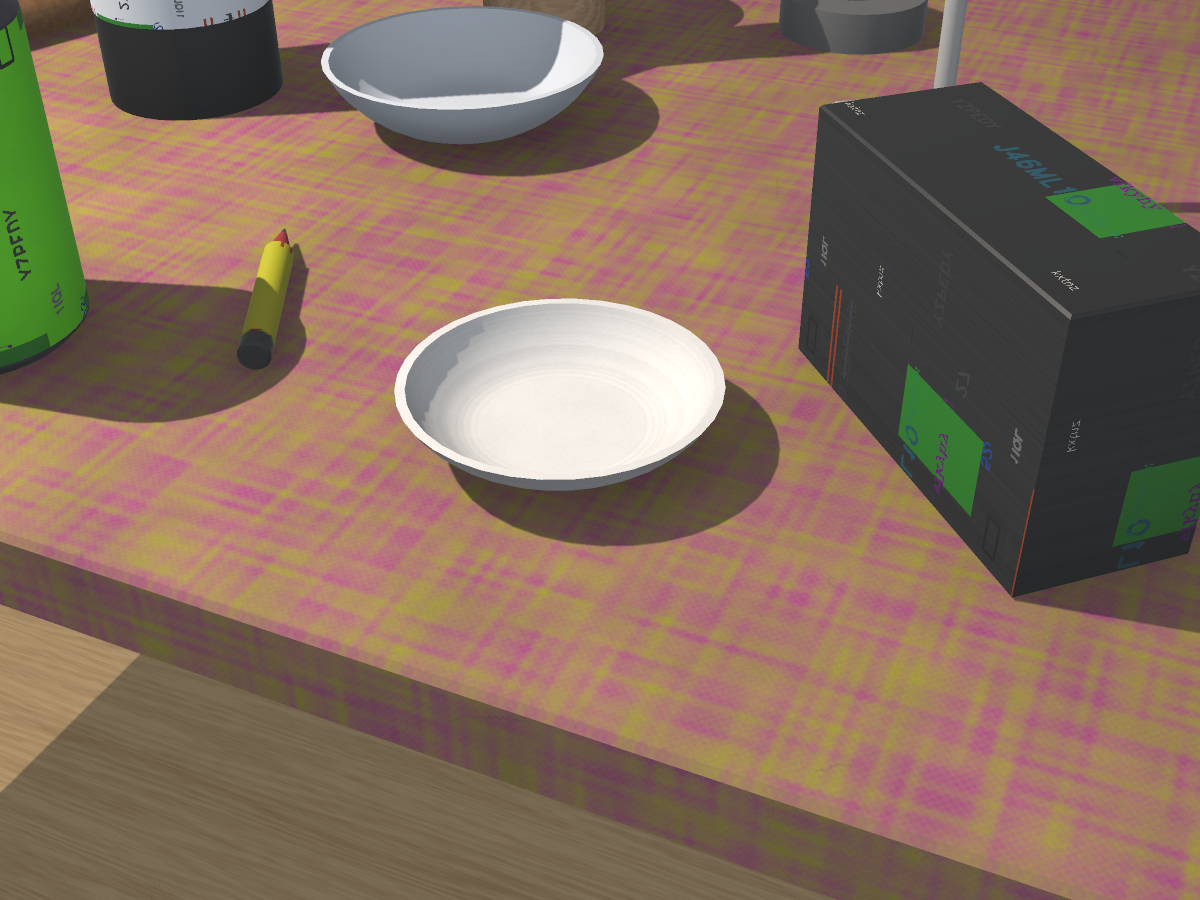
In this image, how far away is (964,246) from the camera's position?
0.370 m

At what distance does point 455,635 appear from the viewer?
0.371m

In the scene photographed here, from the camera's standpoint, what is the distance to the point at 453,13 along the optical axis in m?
0.663

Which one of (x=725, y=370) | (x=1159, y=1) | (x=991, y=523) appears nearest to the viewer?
(x=991, y=523)

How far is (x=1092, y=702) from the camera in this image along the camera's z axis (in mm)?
352

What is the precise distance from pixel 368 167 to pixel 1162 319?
1.141 feet

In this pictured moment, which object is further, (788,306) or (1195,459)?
(788,306)

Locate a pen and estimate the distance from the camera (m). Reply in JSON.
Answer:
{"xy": [266, 304], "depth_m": 0.485}

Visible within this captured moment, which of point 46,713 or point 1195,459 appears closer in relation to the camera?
point 1195,459

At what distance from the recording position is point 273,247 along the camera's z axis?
51.7cm

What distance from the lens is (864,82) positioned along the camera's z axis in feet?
2.184

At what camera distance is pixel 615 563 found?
394 millimetres

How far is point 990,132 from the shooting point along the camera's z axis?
414 millimetres

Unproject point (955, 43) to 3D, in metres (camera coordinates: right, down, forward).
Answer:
(0.126, -0.144, 0.523)

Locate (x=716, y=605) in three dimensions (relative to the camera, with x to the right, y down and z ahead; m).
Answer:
(0.030, 0.040, 0.380)

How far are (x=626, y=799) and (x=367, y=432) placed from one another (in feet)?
0.487

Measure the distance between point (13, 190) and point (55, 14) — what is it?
11.94 inches

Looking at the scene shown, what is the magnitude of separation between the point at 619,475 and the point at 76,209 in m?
0.284
